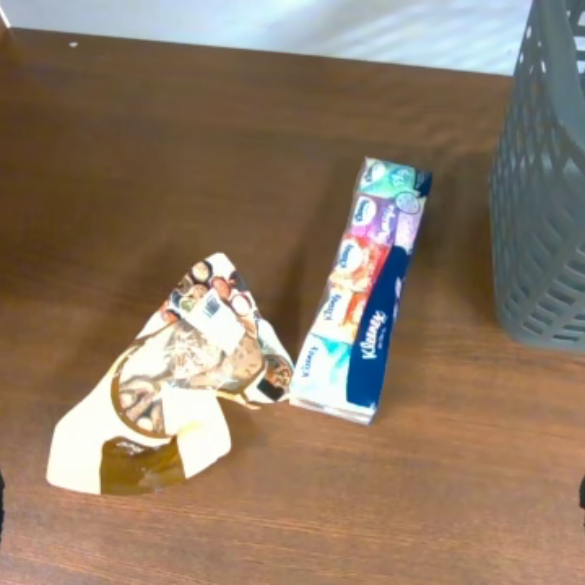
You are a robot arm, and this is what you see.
### Looking at this photo, what's the depth of the tissue pack seen at (363, 293)?
1) 110 millimetres
2) 967 millimetres
3) 228 millimetres
4) 469 millimetres
4

### Width across the tissue pack seen at (363, 293), please.
1) 23 millimetres
2) 39 millimetres
3) 68 millimetres
4) 119 millimetres
3

### Where along the depth axis is the crumpled snack packet seen at (177, 374), counting from the camera?
1) 1004 millimetres
2) 439 millimetres
3) 664 millimetres
2

